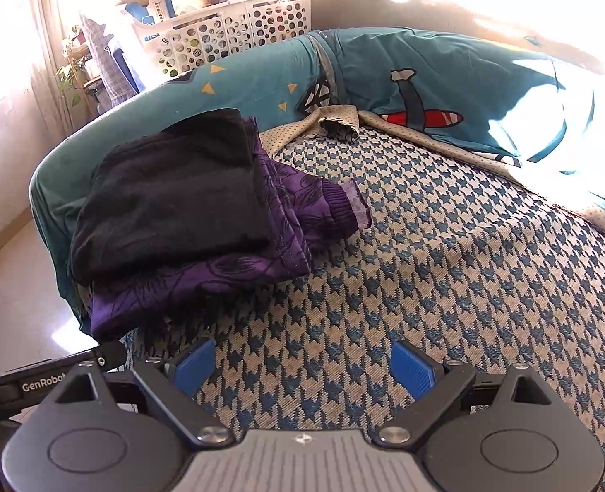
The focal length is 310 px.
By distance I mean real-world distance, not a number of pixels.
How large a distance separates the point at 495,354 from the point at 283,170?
29.0 centimetres

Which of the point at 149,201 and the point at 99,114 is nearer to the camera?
the point at 149,201

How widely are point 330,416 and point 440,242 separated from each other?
19.1 centimetres

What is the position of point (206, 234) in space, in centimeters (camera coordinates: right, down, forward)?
(-8.1, -1.1, 25.5)

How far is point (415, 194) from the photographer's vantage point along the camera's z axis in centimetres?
34.7

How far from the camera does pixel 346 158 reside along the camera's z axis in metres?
0.425

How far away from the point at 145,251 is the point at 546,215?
421mm

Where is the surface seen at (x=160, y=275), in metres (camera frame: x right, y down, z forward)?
(-0.122, 0.024, 0.245)

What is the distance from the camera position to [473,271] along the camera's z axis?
0.260m

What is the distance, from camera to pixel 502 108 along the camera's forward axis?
0.338 metres

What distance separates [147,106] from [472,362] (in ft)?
1.639

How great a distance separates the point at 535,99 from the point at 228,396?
497 mm

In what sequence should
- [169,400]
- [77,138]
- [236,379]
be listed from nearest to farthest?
[169,400]
[236,379]
[77,138]

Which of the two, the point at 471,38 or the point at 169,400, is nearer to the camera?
the point at 169,400

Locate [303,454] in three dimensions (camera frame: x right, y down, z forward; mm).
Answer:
(0, 39, 48)

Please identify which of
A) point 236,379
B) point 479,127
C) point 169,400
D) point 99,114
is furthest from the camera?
point 99,114

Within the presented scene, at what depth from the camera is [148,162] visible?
30.4 cm

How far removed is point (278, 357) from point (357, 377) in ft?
0.216

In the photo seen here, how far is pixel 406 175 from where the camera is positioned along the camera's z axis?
0.378 m

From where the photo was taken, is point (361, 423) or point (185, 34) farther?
point (185, 34)

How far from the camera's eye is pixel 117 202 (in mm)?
276

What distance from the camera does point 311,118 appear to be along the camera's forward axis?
517mm

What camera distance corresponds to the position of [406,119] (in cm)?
46.8
